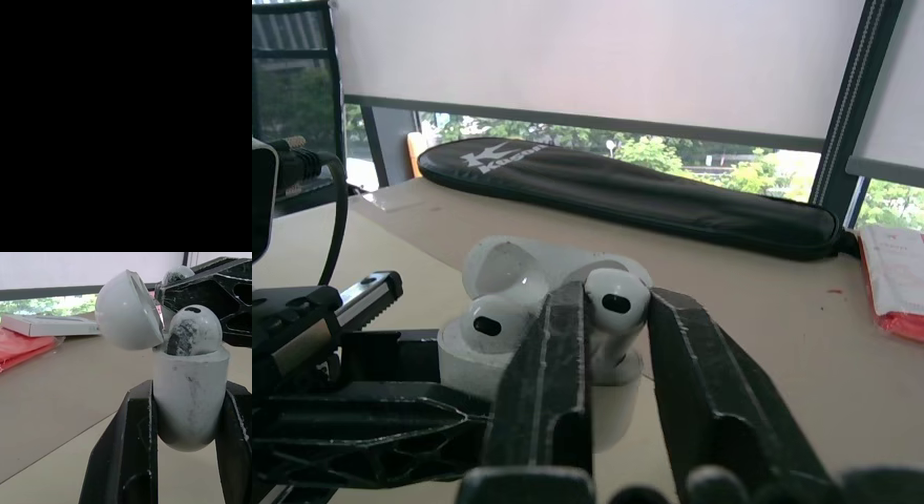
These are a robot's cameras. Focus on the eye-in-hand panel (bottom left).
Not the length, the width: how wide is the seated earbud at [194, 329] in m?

0.013

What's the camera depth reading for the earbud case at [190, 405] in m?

0.074

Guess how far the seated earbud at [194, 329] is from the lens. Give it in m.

0.071

